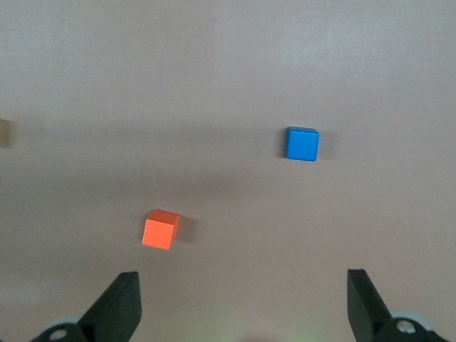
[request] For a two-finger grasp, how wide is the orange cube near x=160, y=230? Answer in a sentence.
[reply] The orange cube near x=160, y=230 is roughly 0.06m across.
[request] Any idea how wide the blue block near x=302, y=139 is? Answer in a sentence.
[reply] For the blue block near x=302, y=139, the width is 0.05m.
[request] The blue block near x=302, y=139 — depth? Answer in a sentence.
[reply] Relative to the camera, the blue block near x=302, y=139 sits at a depth of 0.59m.
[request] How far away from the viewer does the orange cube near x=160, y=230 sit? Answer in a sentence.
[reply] The camera sees the orange cube near x=160, y=230 at a depth of 0.62m.
